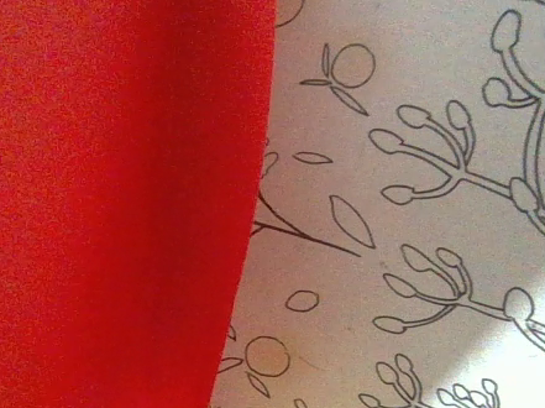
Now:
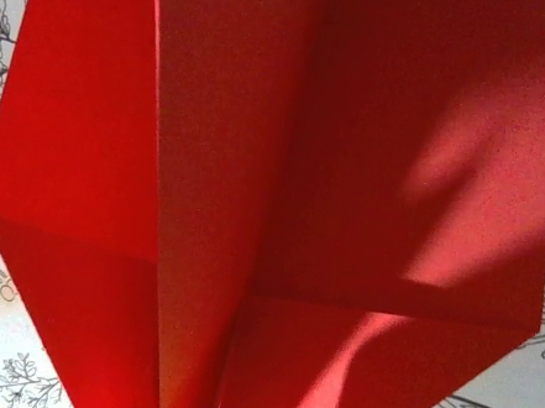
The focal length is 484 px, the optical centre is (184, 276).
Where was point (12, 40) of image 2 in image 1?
out of view
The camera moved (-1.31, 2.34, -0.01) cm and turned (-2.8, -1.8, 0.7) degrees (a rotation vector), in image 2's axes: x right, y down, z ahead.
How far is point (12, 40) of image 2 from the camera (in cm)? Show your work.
Same point in image 1: out of view, so can't triangulate
Depth by eye ≈ 11.7 cm
